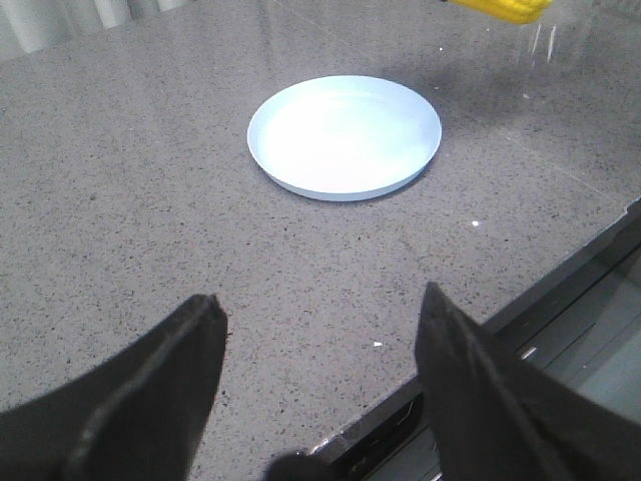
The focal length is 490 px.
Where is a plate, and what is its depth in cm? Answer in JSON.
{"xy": [342, 137], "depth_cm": 48.4}
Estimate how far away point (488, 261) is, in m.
0.374
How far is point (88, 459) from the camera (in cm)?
6.3
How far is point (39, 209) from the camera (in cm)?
44.0
